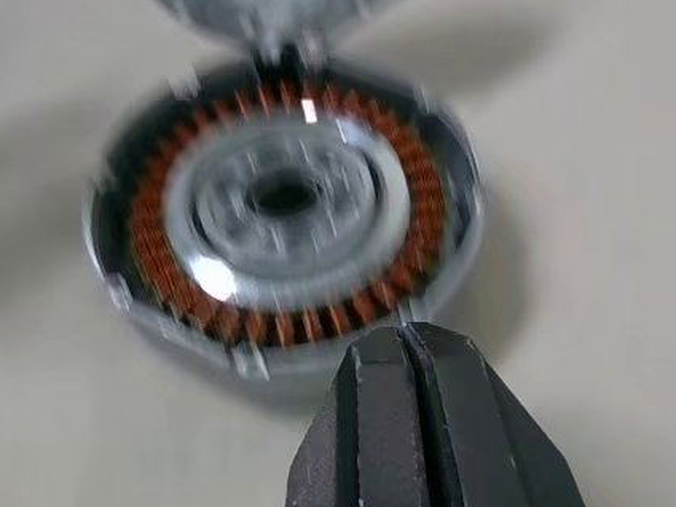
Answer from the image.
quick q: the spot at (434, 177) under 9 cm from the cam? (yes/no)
No
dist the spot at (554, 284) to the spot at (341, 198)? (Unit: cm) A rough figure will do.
6 cm
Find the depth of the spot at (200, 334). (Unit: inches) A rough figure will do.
6 in
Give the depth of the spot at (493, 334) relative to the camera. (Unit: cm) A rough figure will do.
16 cm
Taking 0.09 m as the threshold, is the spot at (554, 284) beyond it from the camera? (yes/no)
Yes
